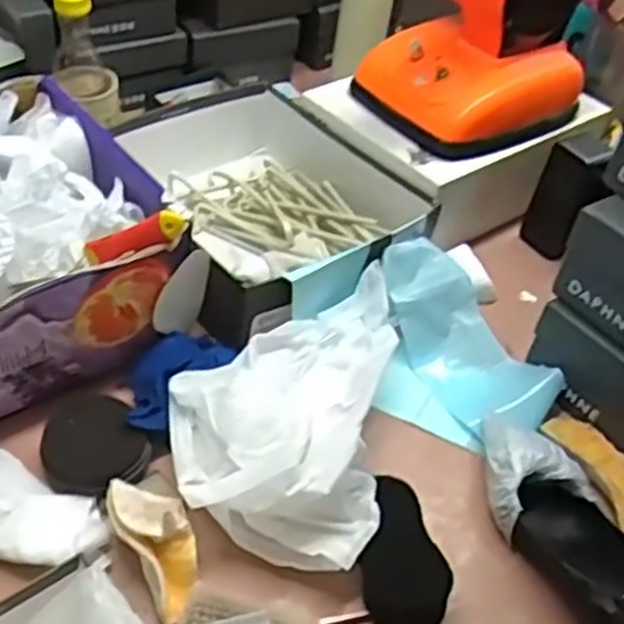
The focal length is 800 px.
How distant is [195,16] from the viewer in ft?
3.47

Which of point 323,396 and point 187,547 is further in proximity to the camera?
point 323,396

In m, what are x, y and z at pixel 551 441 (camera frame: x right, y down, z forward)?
(0.207, 0.113, 0.710)

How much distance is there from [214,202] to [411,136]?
0.23 m

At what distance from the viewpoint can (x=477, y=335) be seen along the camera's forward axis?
82.5cm

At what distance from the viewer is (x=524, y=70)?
0.89 meters

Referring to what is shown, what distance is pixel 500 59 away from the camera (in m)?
0.89

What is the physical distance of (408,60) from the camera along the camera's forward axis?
896 millimetres

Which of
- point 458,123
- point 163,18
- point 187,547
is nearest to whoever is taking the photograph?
point 187,547

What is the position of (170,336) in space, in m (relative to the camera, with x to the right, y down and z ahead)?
(-0.134, 0.023, 0.745)

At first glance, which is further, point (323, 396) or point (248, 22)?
point (248, 22)

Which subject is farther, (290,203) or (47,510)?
(290,203)

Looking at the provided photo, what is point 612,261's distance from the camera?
70.0 cm

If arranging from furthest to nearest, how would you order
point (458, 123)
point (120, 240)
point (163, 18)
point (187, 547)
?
point (163, 18)
point (458, 123)
point (120, 240)
point (187, 547)

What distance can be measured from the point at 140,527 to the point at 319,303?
293 millimetres

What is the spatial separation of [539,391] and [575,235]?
0.15 meters

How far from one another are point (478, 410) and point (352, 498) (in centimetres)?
18.9

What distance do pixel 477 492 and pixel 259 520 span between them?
20.2cm

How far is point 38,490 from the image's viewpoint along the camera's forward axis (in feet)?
2.11

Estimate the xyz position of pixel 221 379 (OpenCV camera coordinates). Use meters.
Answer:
(-0.076, 0.057, 0.659)

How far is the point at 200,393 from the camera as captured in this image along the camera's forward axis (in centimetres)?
65.6

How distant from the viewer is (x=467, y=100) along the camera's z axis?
869mm

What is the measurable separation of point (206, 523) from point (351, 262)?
29.9 cm
